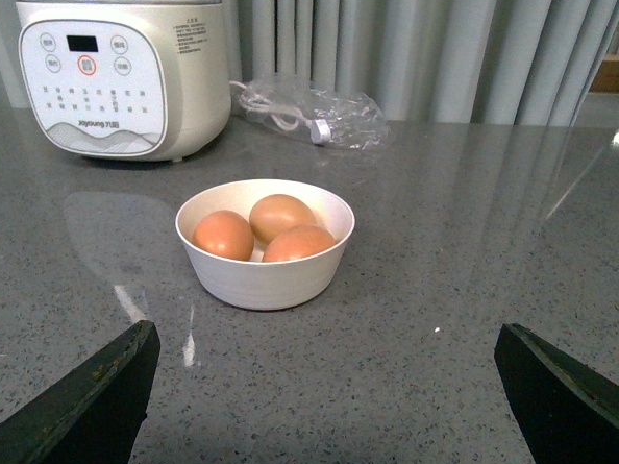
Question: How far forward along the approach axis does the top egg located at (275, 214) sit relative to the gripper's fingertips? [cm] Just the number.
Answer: 18.7

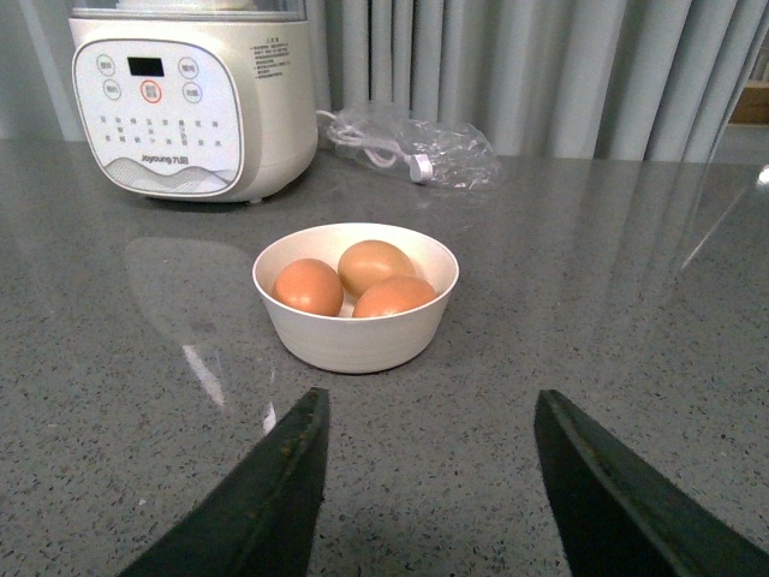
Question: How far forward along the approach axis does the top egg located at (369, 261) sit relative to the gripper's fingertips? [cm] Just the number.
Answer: 18.9

